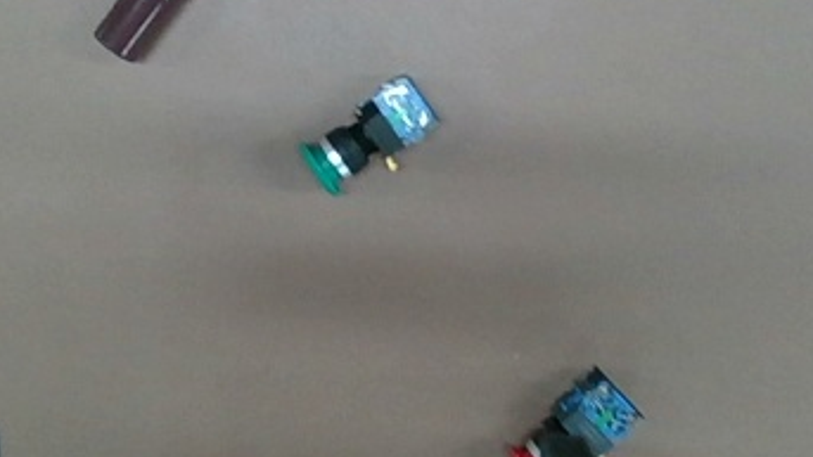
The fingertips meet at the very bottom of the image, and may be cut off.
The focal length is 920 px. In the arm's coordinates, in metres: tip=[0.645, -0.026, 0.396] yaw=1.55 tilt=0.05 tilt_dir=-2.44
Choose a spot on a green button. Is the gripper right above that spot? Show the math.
Green button: at (366, 136)
Spot straight below the gripper: (334, 173)
Gap right in the picture ≈ 0.019 m
Gap up in the picture ≈ 0.020 m
Picture right, in the arm's axes = (cos(yaw), sin(yaw)) = (cos(1.55), sin(1.55)) = (0.021, 1.000)
Picture up, in the arm's axes = (-sin(yaw), cos(yaw)) = (-1.000, 0.021)
Move = gap right × picture right + gap up × picture up = 0.019 × (0.021, 1.000) + 0.020 × (-1.000, 0.021) = (-0.020, 0.019) m
Goal = tip + move = (0.645, -0.026) + (-0.020, 0.019) = (0.625, -0.007) m
Distance to move = √((-0.020)² + 0.019²) = 0.028 m
Lined up (within 0.02 m)? 0.028 ≥ 0.02, so no
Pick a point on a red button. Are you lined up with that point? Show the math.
Red button: at (598, 410)
Spot straight below the gripper: (334, 173)
Gap right in the picture ≈ 0.156 m
Gap up in the picture ≈ -0.145 m
Picture right, in the arm's axes = (cos(yaw), sin(yaw)) = (cos(1.55), sin(1.55)) = (0.021, 1.000)
Picture up, in the arm's axes = (-sin(yaw), cos(yaw)) = (-1.000, 0.021)
Move = gap right × picture right + gap up × picture up = 0.156 × (0.021, 1.000) + (-0.145) × (-1.000, 0.021) = (0.148, 0.153) m
Goal = tip + move = (0.645, -0.026) + (0.148, 0.153) = (0.793, 0.127) m
Distance to move = √(0.148² + 0.153²) = 0.213 m
Lined up (within 0.02 m)? 0.213 ≥ 0.02, so no
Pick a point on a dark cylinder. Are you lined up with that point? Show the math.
Dark cylinder: at (141, 10)
Spot straight below the gripper: (334, 173)
Gap right in the picture ≈ -0.111 m
Gap up in the picture ≈ 0.095 m
Picture right, in the arm's axes = (cos(yaw), sin(yaw)) = (cos(1.55), sin(1.55)) = (0.021, 1.000)
Picture up, in the arm's axes = (-sin(yaw), cos(yaw)) = (-1.000, 0.021)
Move = gap right × picture right + gap up × picture up = -0.111 × (0.021, 1.000) + 0.095 × (-1.000, 0.021) = (-0.097, -0.109) m
Goal = tip + move = (0.645, -0.026) + (-0.097, -0.109) = (0.548, -0.135) m
Distance to move = √((-0.097)² + (-0.109)²) = 0.146 m
Lined up (within 0.02 m)? 0.146 ≥ 0.02, so no
